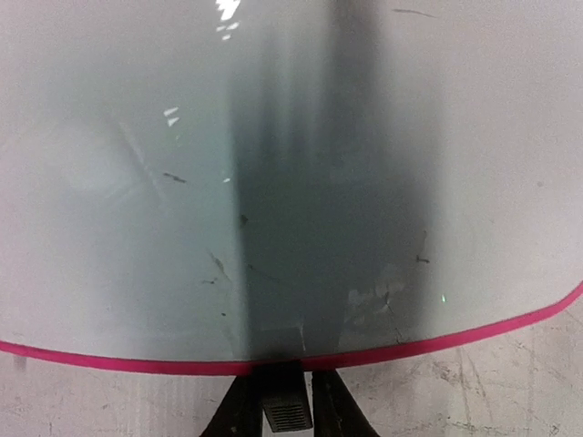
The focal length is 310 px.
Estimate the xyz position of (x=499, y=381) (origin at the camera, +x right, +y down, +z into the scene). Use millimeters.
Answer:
(94, 71, 102)

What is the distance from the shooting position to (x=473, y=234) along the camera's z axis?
3.82 inches

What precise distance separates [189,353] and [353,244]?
7.4 cm

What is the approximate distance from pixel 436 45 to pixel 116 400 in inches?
7.34

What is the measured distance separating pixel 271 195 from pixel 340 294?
0.041 meters

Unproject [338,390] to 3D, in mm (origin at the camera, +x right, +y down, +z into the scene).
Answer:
(15, 47, 76)

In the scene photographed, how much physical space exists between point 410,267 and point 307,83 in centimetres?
6.7

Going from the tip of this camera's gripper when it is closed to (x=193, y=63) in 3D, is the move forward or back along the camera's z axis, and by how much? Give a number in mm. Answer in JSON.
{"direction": "back", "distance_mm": 21}

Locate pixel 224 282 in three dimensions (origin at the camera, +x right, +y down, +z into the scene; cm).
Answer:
(-1.9, 2.0, 9.6)

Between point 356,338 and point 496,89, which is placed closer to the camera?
point 496,89

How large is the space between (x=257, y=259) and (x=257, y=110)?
44mm

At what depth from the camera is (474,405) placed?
100mm

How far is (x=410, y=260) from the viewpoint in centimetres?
9.8

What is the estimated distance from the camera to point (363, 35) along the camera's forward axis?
7.3 centimetres

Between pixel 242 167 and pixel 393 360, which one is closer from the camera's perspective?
pixel 242 167

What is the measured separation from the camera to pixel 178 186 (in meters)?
0.086

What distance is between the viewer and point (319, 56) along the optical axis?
2.93 inches

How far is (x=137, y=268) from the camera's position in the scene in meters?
0.095

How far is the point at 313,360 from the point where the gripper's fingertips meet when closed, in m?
0.016

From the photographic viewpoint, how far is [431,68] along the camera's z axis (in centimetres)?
7.7

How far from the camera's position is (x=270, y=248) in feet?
0.306

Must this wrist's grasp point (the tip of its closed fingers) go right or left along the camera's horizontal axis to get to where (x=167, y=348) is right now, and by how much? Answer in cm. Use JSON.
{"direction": "left", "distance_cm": 4.8}

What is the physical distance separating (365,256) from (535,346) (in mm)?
103

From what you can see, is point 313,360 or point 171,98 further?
point 313,360

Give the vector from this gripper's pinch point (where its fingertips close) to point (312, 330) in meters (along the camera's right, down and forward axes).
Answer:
(0.007, -0.012, 0.011)
